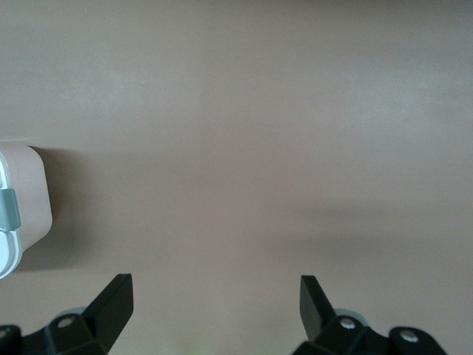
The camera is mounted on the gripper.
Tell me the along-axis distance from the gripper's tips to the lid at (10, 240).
0.279 m along the approach axis.
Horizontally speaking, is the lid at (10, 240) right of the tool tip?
No
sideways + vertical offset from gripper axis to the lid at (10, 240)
Shift 0.345 m to the left and 0.070 m down.
